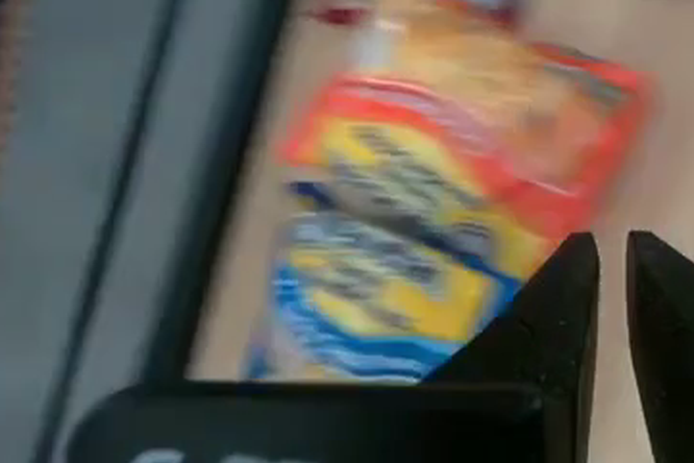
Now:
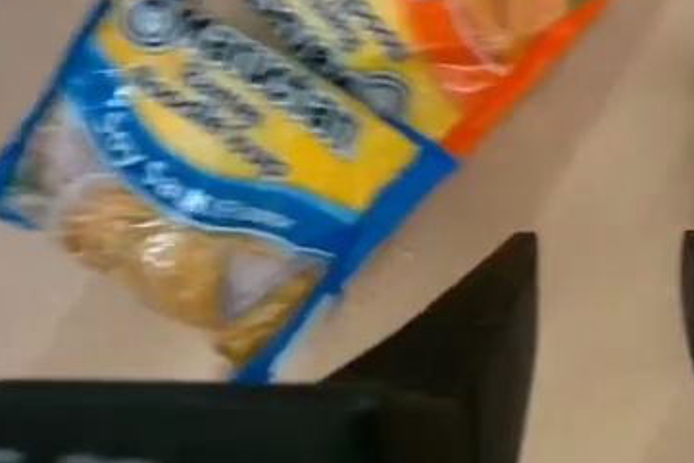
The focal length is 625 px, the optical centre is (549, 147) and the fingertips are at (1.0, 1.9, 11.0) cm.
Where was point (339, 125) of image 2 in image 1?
[433, 276]
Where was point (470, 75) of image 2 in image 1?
[538, 203]
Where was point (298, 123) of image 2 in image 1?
[409, 282]
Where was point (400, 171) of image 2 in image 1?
[481, 303]
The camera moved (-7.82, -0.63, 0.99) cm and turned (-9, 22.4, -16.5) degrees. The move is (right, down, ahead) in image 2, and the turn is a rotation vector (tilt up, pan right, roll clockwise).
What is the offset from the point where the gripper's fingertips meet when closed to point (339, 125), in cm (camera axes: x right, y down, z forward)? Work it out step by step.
In image 1: (433, 276)
Lens distortion: small
With the camera's turn undone = (433, 276) rotated by (9, -22.4, 16.5) degrees = (128, 107)
Parallax in x = 128 − 339 = -211 px
Pixels from centre = 128 − 549 = -421 px
Depth = (focal length × move right − pixels from centre × move ahead) ÷ parallax = (625 × (-7.82) − (-421) × 0.99) ÷ (-211) = (-4887.5 − (-416.79)) ÷ (-211) = -4470.71 ÷ (-211) = 21.2 cm
Right of the camera = (x − centre x) × depth ÷ focal length = (339 − 549) × 21.2 ÷ 625 = -7.1 cm
Down from the camera = (y − centre y) × depth ÷ focal length = (125 − 147) × 21.2 ÷ 625 = -0.7 cm
From the fingertips = (right, down, depth) − fingertips = (-7.1, -0.7, 21.2) − (1.0, 1.9, 11.0) = (-8.1, -2.6, 10.2) cm
Between the fingers? no
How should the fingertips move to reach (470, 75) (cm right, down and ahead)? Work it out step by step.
In image 1: (538, 203)
Lens distortion: small
With the camera's turn undone = (538, 203) rotated by (9, -22.4, 16.5) degrees = (279, 62)
Parallax in x = 279 − 470 = -191 px
Pixels from centre = 279 − 549 = -270 px
Depth = (focal length × move right − pixels from centre × move ahead) ÷ parallax = (625 × (-7.82) − (-270) × 0.99) ÷ (-191) = (-4887.5 − (-267.3)) ÷ (-191) = -4620.2 ÷ (-191) = 24.2 cm
Right of the camera = (x − centre x) × depth ÷ focal length = (470 − 549) × 24.2 ÷ 625 = -3.1 cm
Down from the camera = (y − centre y) × depth ÷ focal length = (75 − 147) × 24.2 ÷ 625 = -2.8 cm
From the fingertips = (right, down, depth) − fingertips = (-3.1, -2.8, 24.2) − (1.0, 1.9, 11.0) = (-4.1, -4.7, 13.2) cm
Between the fingers? no
